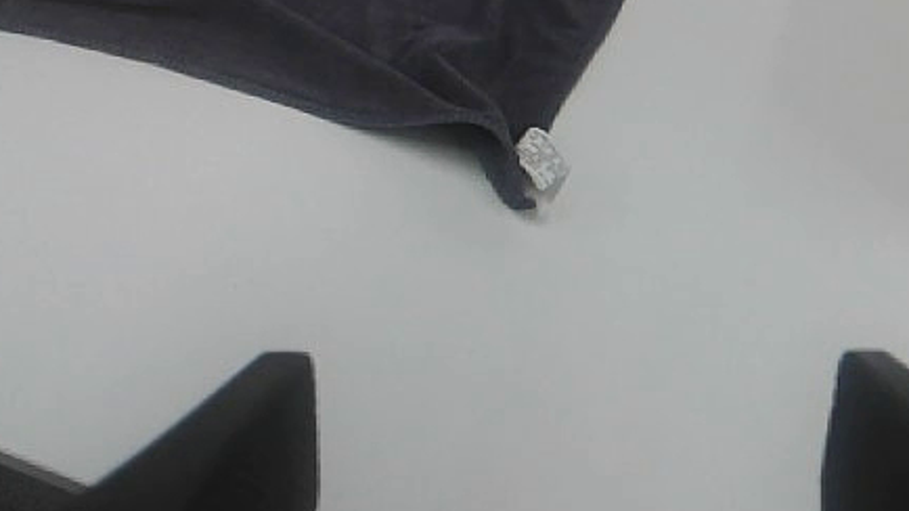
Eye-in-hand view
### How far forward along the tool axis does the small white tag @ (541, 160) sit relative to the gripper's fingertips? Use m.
0.328

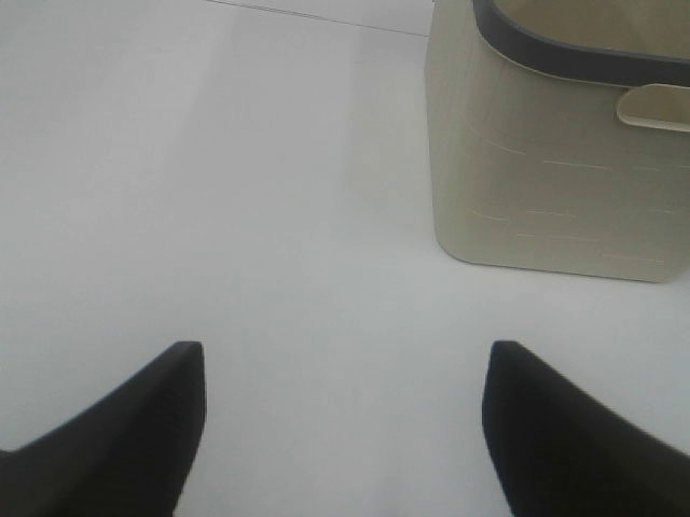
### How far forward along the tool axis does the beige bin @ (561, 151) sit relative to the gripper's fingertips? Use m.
0.244

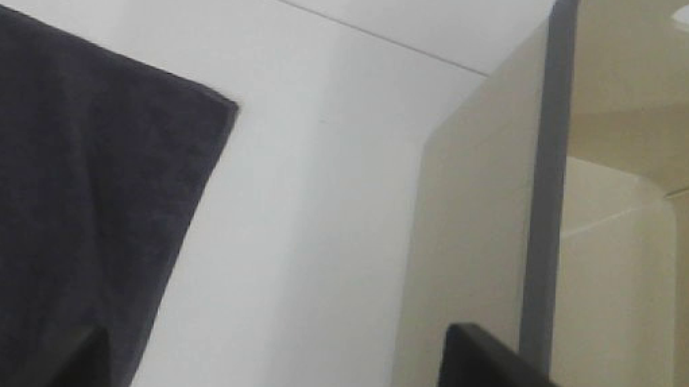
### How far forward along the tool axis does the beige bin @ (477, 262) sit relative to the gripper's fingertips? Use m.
0.230

